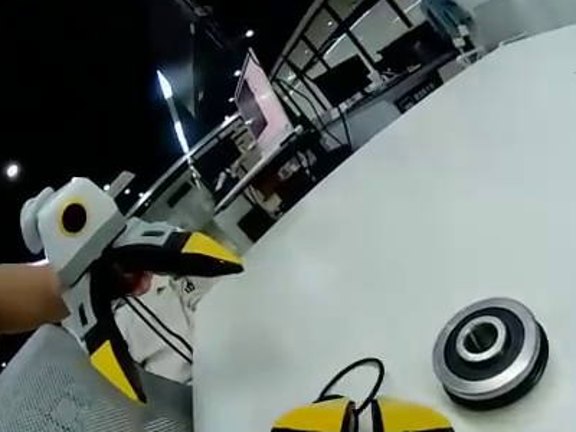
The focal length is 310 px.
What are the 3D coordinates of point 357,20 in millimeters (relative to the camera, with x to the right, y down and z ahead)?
(716, -2493, 3224)

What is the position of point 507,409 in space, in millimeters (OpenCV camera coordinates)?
(73, 66, 69)

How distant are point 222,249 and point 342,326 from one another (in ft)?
0.313

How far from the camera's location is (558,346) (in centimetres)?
7.1

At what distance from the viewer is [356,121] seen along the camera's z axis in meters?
2.203

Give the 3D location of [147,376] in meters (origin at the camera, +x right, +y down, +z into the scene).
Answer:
(-0.157, 0.157, 0.265)

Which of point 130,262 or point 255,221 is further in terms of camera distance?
point 255,221

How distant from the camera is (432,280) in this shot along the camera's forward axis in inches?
6.27

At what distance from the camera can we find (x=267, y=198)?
3797 millimetres

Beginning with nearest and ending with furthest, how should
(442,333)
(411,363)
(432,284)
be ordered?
(442,333), (411,363), (432,284)

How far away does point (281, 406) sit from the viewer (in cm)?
16.1

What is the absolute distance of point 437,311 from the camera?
137mm

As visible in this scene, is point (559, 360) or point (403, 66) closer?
point (559, 360)

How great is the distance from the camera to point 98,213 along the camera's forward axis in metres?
0.216

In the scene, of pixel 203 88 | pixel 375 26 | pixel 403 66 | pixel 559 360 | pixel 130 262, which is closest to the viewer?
pixel 559 360

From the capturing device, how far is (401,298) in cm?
16.7

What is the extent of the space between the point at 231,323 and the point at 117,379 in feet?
0.691

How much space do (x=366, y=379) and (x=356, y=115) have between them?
222.8cm

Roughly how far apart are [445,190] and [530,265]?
0.134 metres

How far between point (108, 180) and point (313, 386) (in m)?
5.178

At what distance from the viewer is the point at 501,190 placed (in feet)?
0.576

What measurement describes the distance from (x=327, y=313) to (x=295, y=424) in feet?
0.462

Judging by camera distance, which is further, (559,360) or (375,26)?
(375,26)
